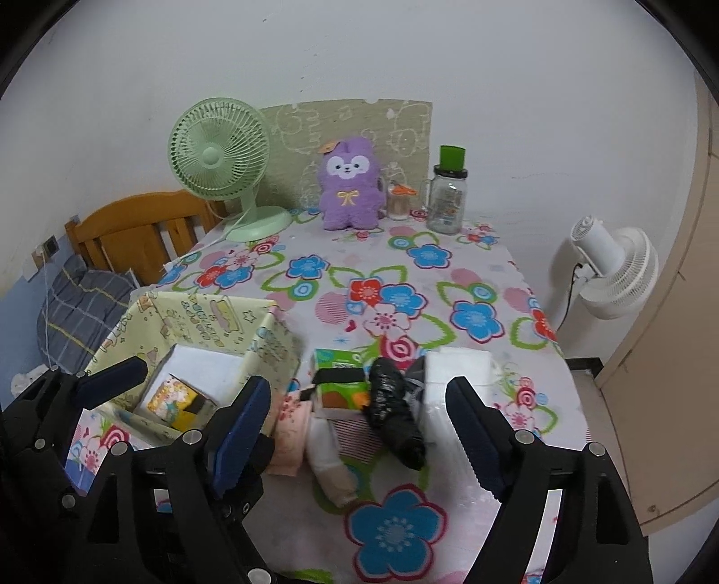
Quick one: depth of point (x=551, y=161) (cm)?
Point (x=551, y=161) sits about 51.4 centimeters away.
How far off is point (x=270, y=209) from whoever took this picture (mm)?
640 millimeters, roughly.
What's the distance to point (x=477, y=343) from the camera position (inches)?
It's about 12.9 inches away.
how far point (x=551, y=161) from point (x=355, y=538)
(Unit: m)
Somewhere around 0.837 meters.
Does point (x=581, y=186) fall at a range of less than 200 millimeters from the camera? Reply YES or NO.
NO
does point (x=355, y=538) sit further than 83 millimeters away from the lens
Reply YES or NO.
YES
